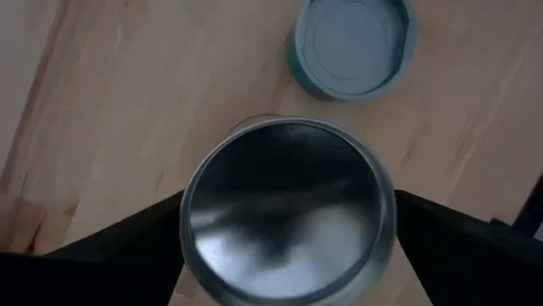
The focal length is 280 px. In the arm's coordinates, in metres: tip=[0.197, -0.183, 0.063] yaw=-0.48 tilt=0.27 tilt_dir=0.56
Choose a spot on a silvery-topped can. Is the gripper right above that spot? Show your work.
Silvery-topped can: pixel (288, 213)
Going straight down, the gripper lands at: (298, 204)
Gap right in the picture ≈ -0.007 m
Gap up in the picture ≈ 0.001 m
Picture right, in the arm's axes = (cos(yaw), sin(yaw)) = (cos(-0.48), sin(-0.48)) = (0.887, -0.462)
Picture up, in the arm's axes = (-sin(yaw), cos(yaw)) = (0.462, 0.887)
Move = gap right × picture right + gap up × picture up = -0.007 × (0.887, -0.462) + 0.001 × (0.462, 0.887) = (-0.006, 0.004) m
Target = tip + move = (0.197, -0.183) + (-0.006, 0.004) = (0.191, -0.179) m
Length of the move = √((-0.006)² + 0.004²) = 0.007 m
Lined up (within 0.02 m)? 0.007 < 0.02, so yes
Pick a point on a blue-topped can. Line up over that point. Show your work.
Blue-topped can: pixel (355, 47)
Going straight down, the gripper lands at: (298, 204)
Gap right in the picture ≈ 0.039 m
Gap up in the picture ≈ 0.072 m
Picture right, in the arm's axes = (cos(yaw), sin(yaw)) = (cos(-0.48), sin(-0.48)) = (0.887, -0.462)
Picture up, in the arm's axes = (-sin(yaw), cos(yaw)) = (0.462, 0.887)
Move = gap right × picture right + gap up × picture up = 0.039 × (0.887, -0.462) + 0.072 × (0.462, 0.887) = (0.068, 0.046) m
Target = tip + move = (0.197, -0.183) + (0.068, 0.046) = (0.265, -0.137) m
Length of the move = √(0.068² + 0.046²) = 0.082 m
Lined up already (within 0.02 m)? 0.082 ≥ 0.02, so no
